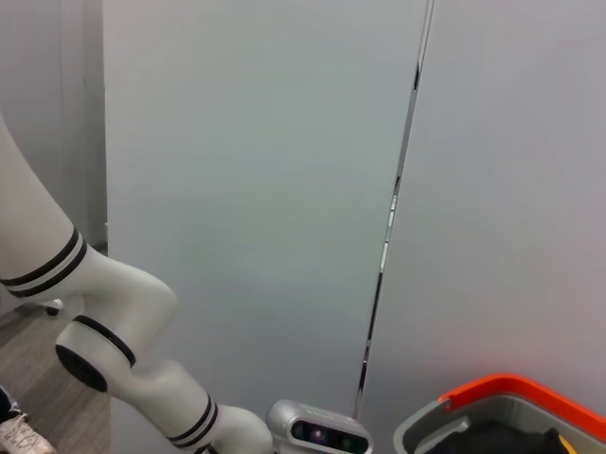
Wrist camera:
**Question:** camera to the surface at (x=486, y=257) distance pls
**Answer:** ~760 millimeters

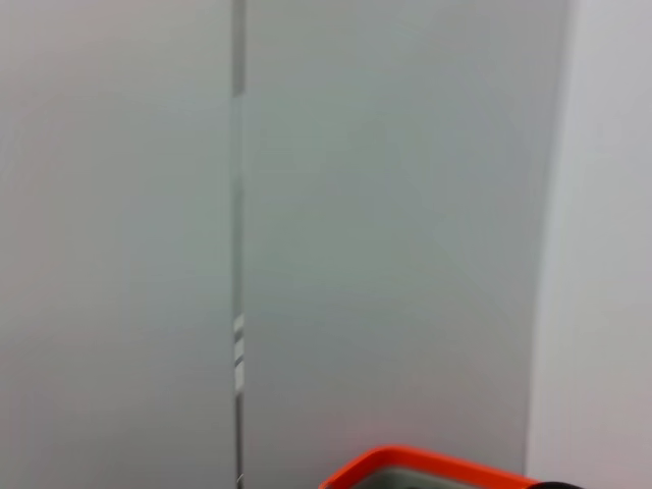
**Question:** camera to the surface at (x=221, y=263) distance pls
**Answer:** ~785 millimeters

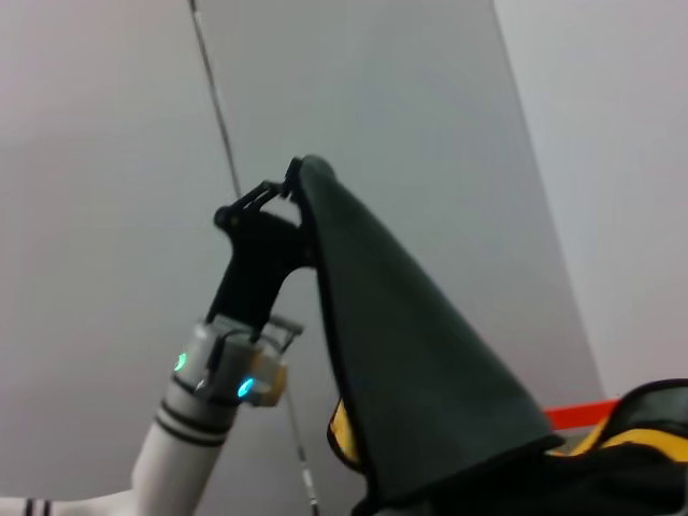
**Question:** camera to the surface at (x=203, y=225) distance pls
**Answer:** ~824 millimeters

